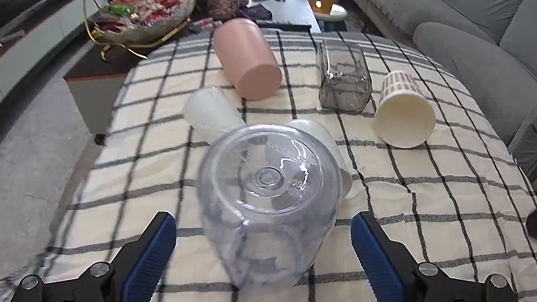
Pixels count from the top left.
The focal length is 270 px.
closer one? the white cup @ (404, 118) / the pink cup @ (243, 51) The white cup
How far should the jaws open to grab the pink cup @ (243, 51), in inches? Around 2.5 inches
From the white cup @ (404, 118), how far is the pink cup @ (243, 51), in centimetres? Around 20.5 centimetres
